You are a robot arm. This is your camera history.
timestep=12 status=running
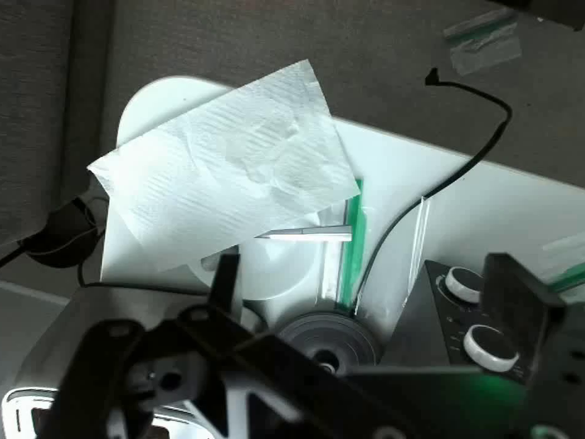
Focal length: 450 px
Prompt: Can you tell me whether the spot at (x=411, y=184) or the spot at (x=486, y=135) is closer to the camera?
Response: The spot at (x=411, y=184)

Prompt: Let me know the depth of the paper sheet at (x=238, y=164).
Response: Around 49.8 centimeters

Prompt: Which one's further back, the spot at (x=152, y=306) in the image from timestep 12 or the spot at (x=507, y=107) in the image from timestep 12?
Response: The spot at (x=507, y=107) in the image from timestep 12

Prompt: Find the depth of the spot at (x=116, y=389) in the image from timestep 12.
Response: Around 8.9 centimeters

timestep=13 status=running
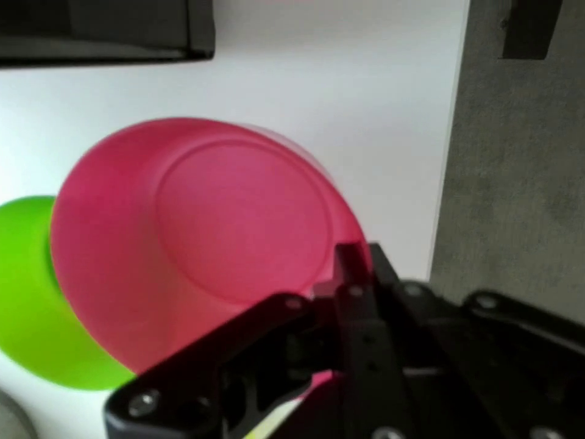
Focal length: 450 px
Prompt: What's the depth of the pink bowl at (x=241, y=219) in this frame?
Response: Around 19.8 centimeters

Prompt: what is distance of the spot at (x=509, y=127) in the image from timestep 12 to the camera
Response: Around 121.1 centimeters

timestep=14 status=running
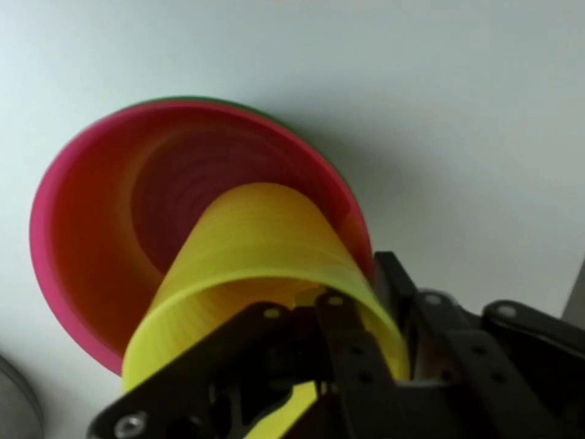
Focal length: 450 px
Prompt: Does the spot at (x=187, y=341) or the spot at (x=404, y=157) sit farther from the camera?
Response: The spot at (x=404, y=157)

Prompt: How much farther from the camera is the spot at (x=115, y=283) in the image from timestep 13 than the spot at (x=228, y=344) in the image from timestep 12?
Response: 9.8 centimeters

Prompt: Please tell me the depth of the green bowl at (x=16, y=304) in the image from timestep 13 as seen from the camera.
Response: Around 26.5 centimeters

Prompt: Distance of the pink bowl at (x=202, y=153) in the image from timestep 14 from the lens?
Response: Around 18.7 centimeters

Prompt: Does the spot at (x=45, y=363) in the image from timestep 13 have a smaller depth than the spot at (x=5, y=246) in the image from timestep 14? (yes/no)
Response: No

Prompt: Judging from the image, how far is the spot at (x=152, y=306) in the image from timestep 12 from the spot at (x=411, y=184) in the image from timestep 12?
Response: Around 33.8 centimeters

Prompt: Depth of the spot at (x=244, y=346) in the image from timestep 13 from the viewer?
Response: Around 10.2 centimeters

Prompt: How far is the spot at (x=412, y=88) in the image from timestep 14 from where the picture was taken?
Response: Around 17.7 centimeters

